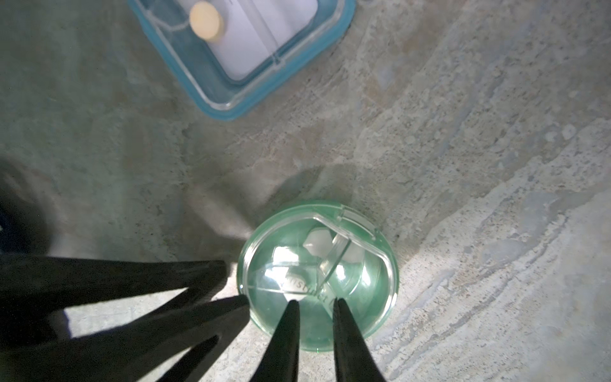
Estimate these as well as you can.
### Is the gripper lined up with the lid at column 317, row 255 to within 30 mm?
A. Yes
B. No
A

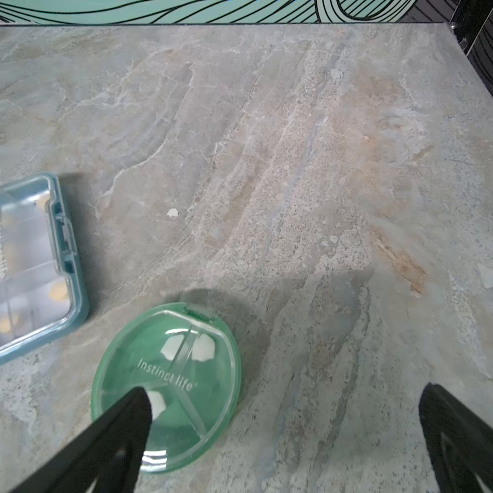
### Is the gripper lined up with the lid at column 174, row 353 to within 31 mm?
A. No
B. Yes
A

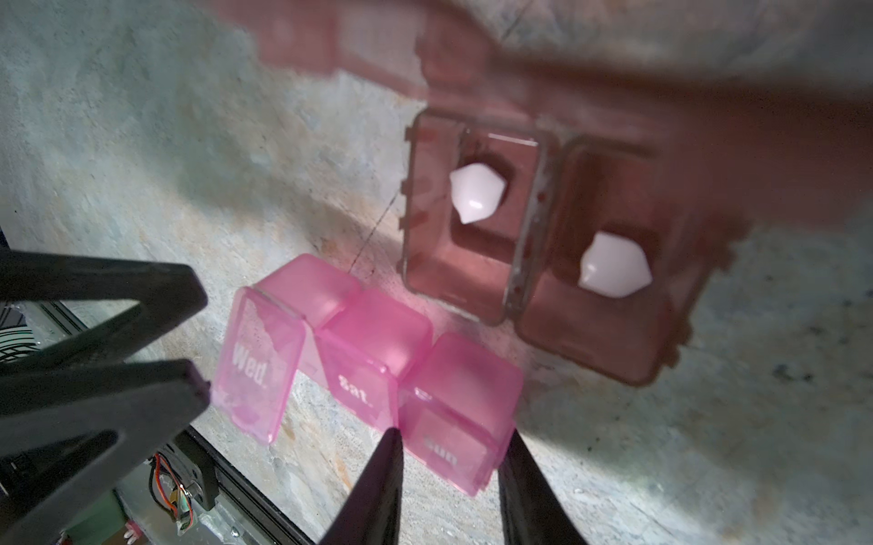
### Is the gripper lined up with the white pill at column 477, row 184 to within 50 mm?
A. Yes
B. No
B

